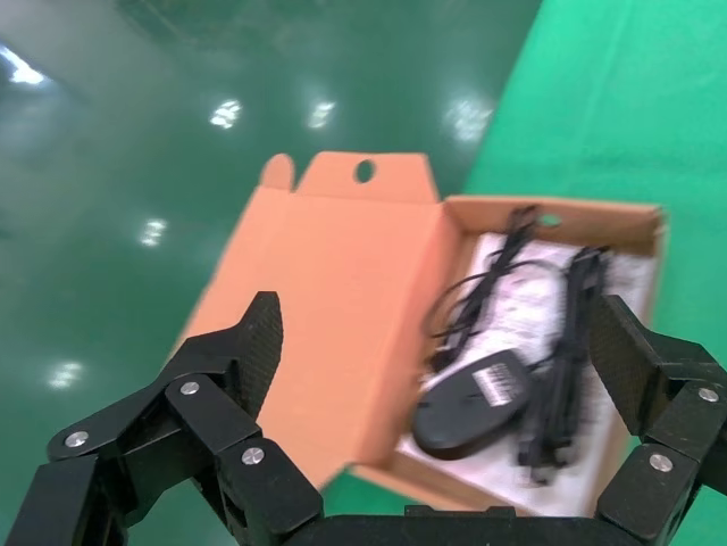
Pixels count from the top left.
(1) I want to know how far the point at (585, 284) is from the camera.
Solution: 14.1 inches.
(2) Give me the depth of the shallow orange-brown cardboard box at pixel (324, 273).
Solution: 18.0 inches.
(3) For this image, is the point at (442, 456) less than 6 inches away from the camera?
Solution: No.
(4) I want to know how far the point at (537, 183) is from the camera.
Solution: 17.5 inches.
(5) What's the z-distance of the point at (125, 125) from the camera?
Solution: 33.5 inches.
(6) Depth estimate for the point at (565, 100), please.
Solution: 18.6 inches.
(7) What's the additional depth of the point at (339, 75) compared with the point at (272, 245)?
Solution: 5.9 inches.
